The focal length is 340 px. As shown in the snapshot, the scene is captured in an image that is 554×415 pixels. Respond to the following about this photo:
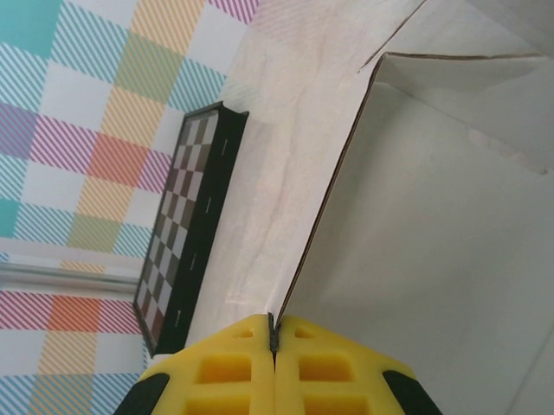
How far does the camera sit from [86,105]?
54.5 centimetres

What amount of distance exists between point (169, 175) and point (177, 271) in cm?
21.3

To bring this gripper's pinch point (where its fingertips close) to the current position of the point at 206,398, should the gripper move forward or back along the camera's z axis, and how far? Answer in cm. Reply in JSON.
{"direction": "back", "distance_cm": 3.4}

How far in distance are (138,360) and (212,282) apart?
0.348 meters

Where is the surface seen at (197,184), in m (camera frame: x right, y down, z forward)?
(-0.100, -0.032, 0.457)

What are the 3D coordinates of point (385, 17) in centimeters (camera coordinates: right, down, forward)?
(9.4, -15.8, 27.8)

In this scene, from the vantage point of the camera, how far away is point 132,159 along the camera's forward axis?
620 mm

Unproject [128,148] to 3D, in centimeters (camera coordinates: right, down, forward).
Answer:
(-25.7, -10.8, 60.6)

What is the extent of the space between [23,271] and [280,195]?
0.608 meters

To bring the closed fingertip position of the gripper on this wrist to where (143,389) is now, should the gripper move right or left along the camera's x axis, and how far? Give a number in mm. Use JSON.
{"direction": "left", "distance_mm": 24}

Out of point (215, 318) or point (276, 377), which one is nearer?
point (276, 377)

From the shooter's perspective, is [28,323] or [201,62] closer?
[201,62]

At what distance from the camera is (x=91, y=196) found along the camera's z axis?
2.088ft

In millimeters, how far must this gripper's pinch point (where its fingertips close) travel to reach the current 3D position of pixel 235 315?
293

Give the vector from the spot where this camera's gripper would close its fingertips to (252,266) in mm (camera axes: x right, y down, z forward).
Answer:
(-22, 27, 274)

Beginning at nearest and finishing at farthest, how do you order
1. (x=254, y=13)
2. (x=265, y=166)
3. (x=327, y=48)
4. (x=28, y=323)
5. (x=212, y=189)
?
(x=327, y=48)
(x=265, y=166)
(x=212, y=189)
(x=254, y=13)
(x=28, y=323)

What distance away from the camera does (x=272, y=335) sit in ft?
0.256

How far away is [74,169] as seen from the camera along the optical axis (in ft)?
1.961

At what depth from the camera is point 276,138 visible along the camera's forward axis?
1.268 ft

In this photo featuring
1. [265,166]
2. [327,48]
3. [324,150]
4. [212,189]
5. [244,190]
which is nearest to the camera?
[324,150]

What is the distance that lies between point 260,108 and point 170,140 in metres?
0.248

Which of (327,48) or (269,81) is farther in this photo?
(269,81)

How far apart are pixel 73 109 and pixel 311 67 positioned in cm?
40.6

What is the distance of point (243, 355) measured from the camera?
0.233ft

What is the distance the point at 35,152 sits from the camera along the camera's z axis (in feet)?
1.843

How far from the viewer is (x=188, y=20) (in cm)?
52.2

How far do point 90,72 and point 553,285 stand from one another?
0.603 meters
